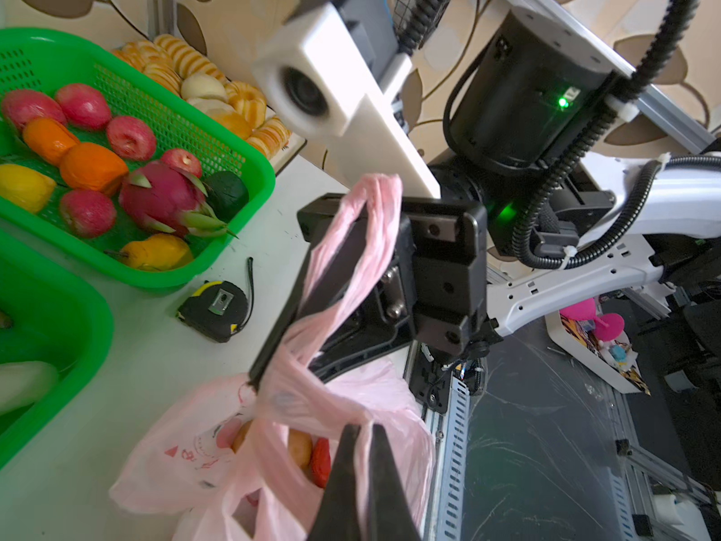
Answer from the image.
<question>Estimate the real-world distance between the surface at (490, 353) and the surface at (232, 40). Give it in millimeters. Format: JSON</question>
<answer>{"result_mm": 802}</answer>
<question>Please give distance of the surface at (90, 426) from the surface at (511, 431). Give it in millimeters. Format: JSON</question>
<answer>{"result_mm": 594}</answer>
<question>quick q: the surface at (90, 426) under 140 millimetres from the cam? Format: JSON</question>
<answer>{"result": false}</answer>
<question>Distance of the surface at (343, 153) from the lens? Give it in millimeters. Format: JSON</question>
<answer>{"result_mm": 126}</answer>
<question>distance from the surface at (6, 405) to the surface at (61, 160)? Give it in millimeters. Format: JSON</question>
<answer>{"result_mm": 279}</answer>
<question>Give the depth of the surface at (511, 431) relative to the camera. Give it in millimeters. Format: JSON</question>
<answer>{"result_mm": 526}</answer>
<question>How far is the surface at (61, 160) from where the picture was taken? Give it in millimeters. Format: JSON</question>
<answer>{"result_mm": 390}</answer>
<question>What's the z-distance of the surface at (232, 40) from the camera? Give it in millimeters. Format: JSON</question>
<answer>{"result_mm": 628}</answer>
